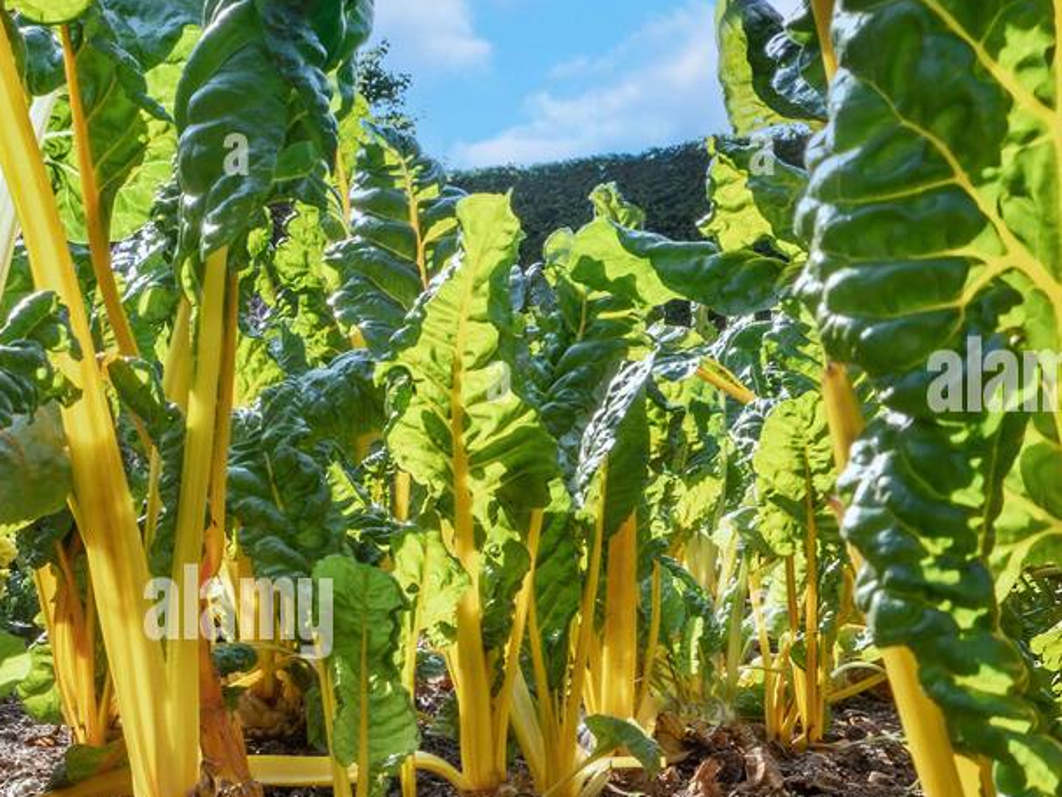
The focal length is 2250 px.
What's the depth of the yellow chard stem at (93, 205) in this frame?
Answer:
The depth is 82.5 cm.
